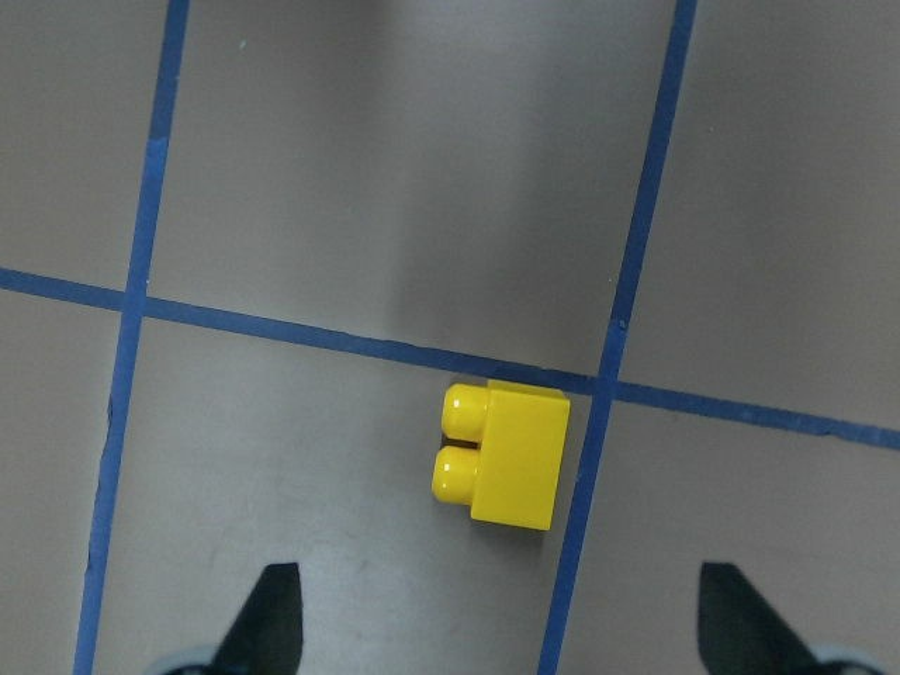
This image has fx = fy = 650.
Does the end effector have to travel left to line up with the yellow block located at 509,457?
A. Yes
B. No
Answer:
B.
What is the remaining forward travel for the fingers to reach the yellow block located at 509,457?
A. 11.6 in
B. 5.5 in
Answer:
B.
